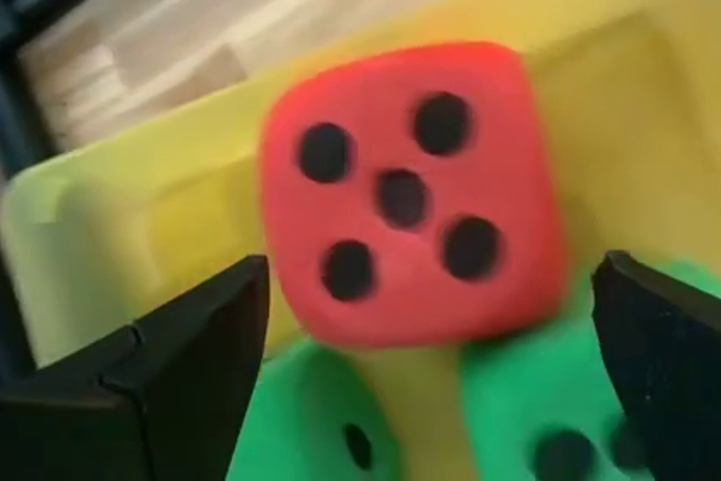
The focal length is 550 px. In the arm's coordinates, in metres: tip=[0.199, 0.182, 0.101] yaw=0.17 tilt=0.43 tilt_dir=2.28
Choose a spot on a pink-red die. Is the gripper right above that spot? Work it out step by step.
Pink-red die: at (406, 191)
Spot straight below the gripper: (448, 254)
Offset right in the picture ≈ -0.011 m
Offset up in the picture ≈ 0.016 m
Picture right, in the arm's axes = (cos(yaw), sin(yaw)) = (cos(0.17), sin(0.17)) = (0.986, 0.169)
Picture up, in the arm's axes = (-sin(yaw), cos(yaw)) = (-0.169, 0.986)
Move = offset right · picture right + offset up · picture up = -0.011 · (0.986, 0.169) + 0.016 · (-0.169, 0.986) = (-0.014, 0.014) m
Goal = tip + move = (0.199, 0.182) + (-0.014, 0.014) = (0.185, 0.196) m
Length of the move = √((-0.014)² + 0.014²) = 0.01980 m
Lined up (within 0.02 m)? 0.01980 < 0.02, so yes
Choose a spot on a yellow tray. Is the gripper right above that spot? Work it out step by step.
Yellow tray: at (679, 91)
Spot straight below the gripper: (448, 254)
Offset right in the picture ≈ 0.078 m
Offset up in the picture ≈ 0.053 m
Picture right, in the arm's axes = (cos(yaw), sin(yaw)) = (cos(0.17), sin(0.17)) = (0.986, 0.169)
Picture up, in the arm's axes = (-sin(yaw), cos(yaw)) = (-0.169, 0.986)
Move = offset right · picture right + offset up · picture up = 0.078 · (0.986, 0.169) + 0.053 · (-0.169, 0.986) = (0.068, 0.065) m
Goal = tip + move = (0.199, 0.182) + (0.068, 0.065) = (0.267, 0.247) m
Length of the move = √(0.068² + 0.065²) = 0.094 m
Lined up (within 0.02 m)? 0.094 ≥ 0.02, so no
